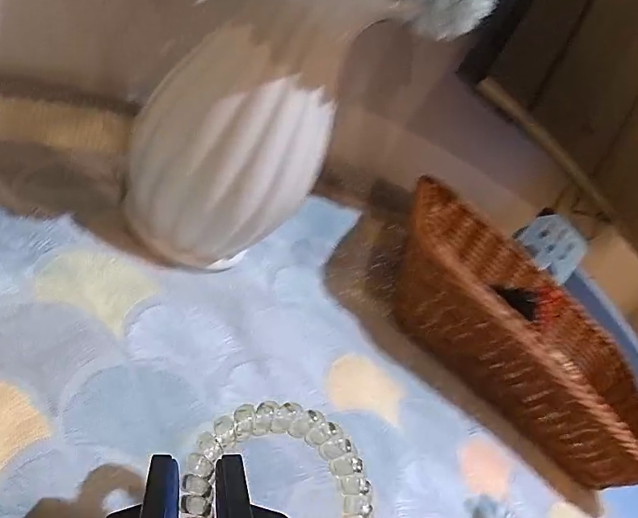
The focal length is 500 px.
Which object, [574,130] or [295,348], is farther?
[574,130]

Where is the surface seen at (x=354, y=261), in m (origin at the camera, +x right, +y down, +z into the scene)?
(0.026, 0.001, 0.363)

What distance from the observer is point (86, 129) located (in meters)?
0.266

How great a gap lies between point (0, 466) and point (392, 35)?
0.398m

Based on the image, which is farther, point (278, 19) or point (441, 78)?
point (441, 78)

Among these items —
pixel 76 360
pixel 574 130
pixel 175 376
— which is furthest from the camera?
pixel 574 130

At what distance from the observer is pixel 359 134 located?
1.448 feet

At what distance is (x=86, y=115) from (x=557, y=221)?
49.0 cm

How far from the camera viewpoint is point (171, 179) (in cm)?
21.6

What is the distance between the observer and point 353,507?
0.416 feet

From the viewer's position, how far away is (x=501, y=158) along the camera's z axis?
0.578 m

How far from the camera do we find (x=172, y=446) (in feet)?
0.543

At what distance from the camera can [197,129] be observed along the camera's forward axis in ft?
0.676

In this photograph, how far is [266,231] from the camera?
9.83 inches

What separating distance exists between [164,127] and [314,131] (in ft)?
0.223

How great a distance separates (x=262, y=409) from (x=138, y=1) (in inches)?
10.07

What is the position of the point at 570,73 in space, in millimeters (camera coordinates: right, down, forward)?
(206, -152, 342)

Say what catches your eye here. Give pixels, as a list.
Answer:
- clear beaded bracelet (296,467)
